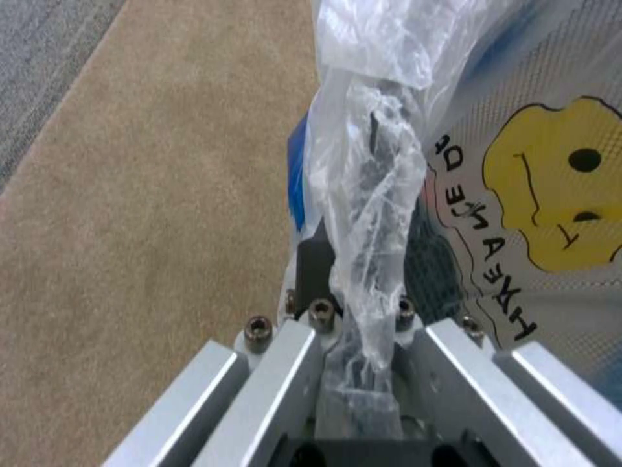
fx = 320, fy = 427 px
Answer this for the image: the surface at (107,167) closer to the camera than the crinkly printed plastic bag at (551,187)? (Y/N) N
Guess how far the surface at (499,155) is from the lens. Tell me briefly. Depth: 8.2 inches.
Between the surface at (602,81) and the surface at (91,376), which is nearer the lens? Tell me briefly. The surface at (602,81) is nearer.
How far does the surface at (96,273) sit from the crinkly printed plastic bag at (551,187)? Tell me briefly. Looks like 18.0 inches.
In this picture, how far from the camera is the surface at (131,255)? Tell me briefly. Depth: 15.8 inches.
